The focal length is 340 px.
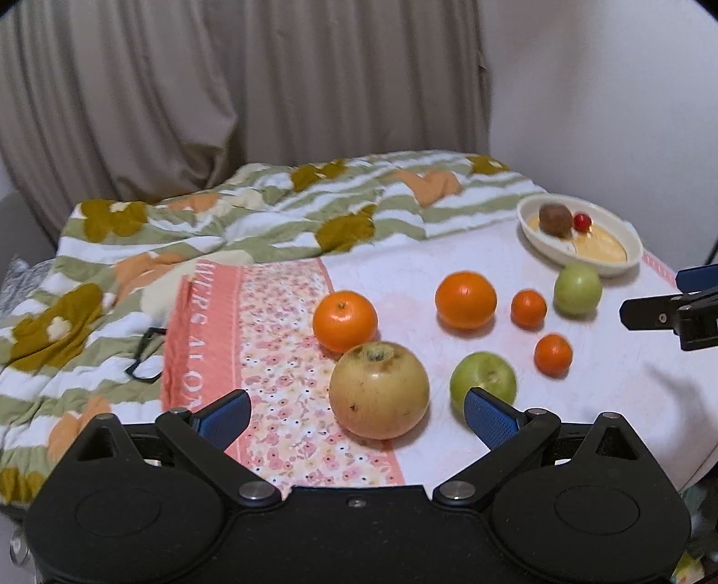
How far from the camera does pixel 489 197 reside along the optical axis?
95.0 centimetres

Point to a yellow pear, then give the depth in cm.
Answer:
(379,389), 20.9 cm

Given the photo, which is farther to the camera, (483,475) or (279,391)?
(279,391)

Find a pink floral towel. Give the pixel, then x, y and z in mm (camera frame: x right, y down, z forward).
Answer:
(274, 325), at (-87, 34, 344)

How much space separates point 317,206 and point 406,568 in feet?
3.234

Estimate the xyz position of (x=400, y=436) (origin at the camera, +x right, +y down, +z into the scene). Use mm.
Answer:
(31, 108, 237)

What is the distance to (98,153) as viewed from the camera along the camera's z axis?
0.997 m

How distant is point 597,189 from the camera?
896 millimetres

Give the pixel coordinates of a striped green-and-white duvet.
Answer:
[220, 234]

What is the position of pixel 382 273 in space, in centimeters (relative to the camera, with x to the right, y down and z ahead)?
(2.8, -2.1, 39.6)

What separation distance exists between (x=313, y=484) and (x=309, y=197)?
3.039ft

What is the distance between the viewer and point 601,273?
1.115 feet

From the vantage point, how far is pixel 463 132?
148.1 centimetres

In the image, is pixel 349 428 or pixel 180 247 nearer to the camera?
pixel 349 428

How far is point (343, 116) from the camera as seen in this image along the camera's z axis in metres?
1.340

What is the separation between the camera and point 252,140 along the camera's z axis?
50.22 inches

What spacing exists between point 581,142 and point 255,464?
1.248 metres

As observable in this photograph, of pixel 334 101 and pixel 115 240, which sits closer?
pixel 115 240

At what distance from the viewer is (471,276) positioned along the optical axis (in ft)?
0.998

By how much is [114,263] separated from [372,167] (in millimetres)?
906
